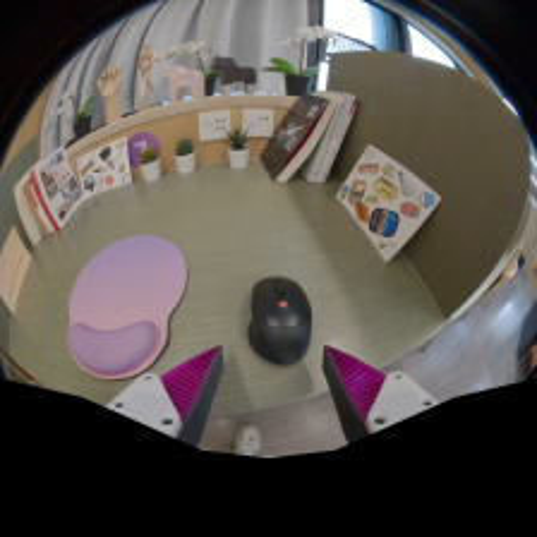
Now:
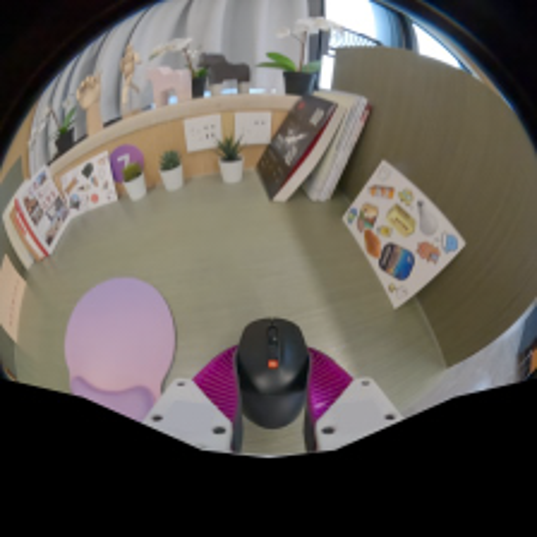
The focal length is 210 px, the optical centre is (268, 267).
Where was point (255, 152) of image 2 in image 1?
[259, 144]
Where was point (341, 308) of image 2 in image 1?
[337, 257]
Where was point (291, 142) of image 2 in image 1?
[291, 133]
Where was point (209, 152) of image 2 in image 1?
[219, 142]
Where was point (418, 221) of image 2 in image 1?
[399, 187]
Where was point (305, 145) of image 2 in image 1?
[303, 133]
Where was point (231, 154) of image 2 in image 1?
[238, 143]
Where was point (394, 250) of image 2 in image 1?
[381, 213]
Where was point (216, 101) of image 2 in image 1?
[227, 99]
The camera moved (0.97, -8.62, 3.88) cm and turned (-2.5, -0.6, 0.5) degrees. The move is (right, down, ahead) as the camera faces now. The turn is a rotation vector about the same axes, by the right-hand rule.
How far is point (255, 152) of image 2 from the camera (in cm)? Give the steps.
In image 1: (259, 144)
Lens distortion: too large to triangulate
Depth: about 48.8 cm
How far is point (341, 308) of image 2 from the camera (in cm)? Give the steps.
In image 1: (337, 257)
Lens distortion: small
With the camera's turn undone = (337, 257) rotated by (2.5, 0.6, -0.5) degrees = (340, 247)
Shift in y = 247 - 308 = -61 px
Pixels from centre = 247 - 267 = -20 px
Depth = (focal length * move down - pixels from centre * move ahead) / shift = (210 * (-8.62) - (-20) * 3.88) / (-61) = (-1810.2 - (-77.6)) / (-61) = -1732.6 / (-61) = 28.4 cm
